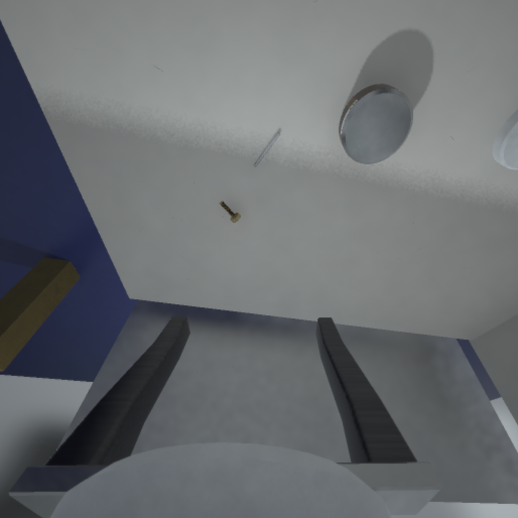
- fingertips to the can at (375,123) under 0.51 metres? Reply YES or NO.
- YES
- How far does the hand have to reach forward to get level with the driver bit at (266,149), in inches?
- Still 11.2 inches.
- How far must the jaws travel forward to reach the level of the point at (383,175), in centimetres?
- 29.3 centimetres from the fingertips.
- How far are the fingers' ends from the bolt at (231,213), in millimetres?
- 316 millimetres away.
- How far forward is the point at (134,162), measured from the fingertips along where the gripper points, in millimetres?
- It's 303 millimetres.
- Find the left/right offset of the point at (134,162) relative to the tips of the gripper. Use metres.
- Something like 0.204 metres left.
